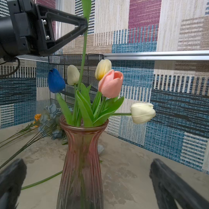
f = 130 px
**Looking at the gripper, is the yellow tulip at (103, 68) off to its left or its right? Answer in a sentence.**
From the hand's current position, the yellow tulip at (103, 68) is to the right.

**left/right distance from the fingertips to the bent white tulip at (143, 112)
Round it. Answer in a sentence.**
The TCP must translate sideways to align with the bent white tulip at (143, 112), by 4 inches to the right.

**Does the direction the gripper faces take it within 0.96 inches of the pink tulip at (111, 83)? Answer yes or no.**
no

